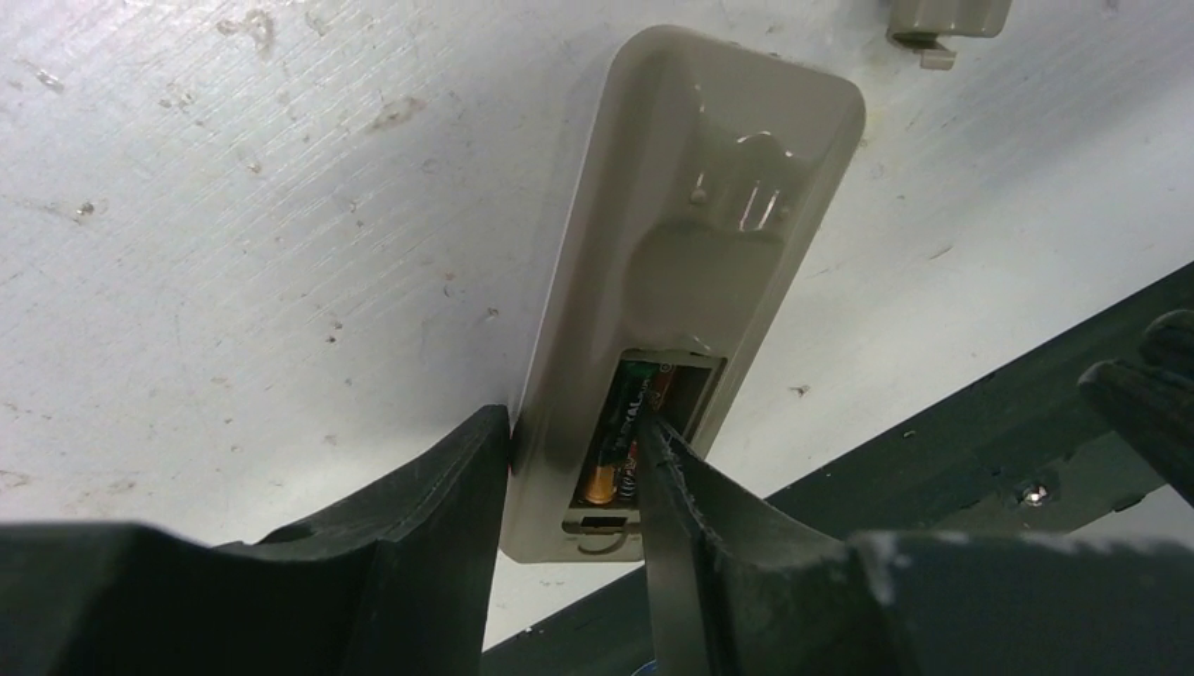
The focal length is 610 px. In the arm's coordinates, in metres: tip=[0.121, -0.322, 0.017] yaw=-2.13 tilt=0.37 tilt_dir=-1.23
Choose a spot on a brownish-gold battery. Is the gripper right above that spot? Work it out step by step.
Brownish-gold battery: at (599, 492)
Going straight down, the gripper lands at: (572, 414)
Gap right in the picture ≈ 0.003 m
Gap up in the picture ≈ -0.012 m
Picture right, in the arm's axes = (cos(yaw), sin(yaw)) = (cos(-2.13), sin(-2.13)) = (-0.531, -0.848)
Picture up, in the arm's axes = (-sin(yaw), cos(yaw)) = (0.848, -0.531)
Move = gap right × picture right + gap up × picture up = 0.003 × (-0.531, -0.848) + (-0.012) × (0.848, -0.531) = (-0.012, 0.004) m
New position = tip + move = (0.121, -0.322) + (-0.012, 0.004) = (0.109, -0.318) m
Distance to move = √((-0.012)² + 0.004²) = 0.013 m
Lined up (within 0.02 m)? 0.013 < 0.02, so yes
